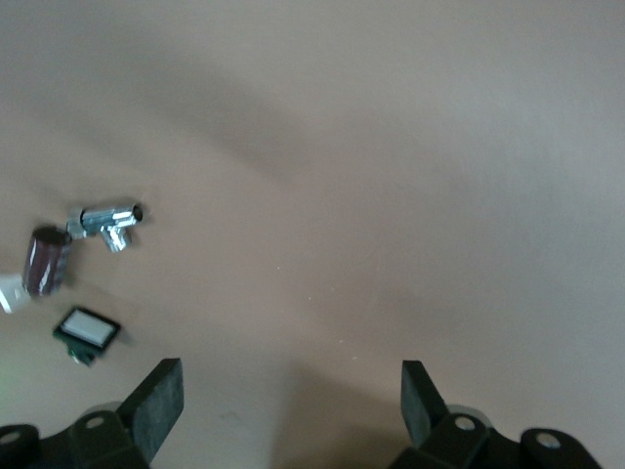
Estimate how far the small dark red cylinder seen at (46,260) sits to the left or right of the gripper tips. Measure in centimetres. Round it. Answer: Left by 22 cm.
Estimate how far the shiny metal fitting seen at (107,223) sits to the left or right of the gripper tips. Measure in centimetres. Round it. Answer: Left by 16 cm.
Wrist camera view: which way, up or down, to aim the gripper at the shiny metal fitting seen at (107,223)? Answer: Up.
In the direction the gripper is pointing, how far off is the shiny metal fitting seen at (107,223), in centimetres? Round it. Answer: 15 cm.
Moving forward 31 cm along where it's aimed, does the hand stay short of the small dark red cylinder seen at (46,260)? Answer: No.
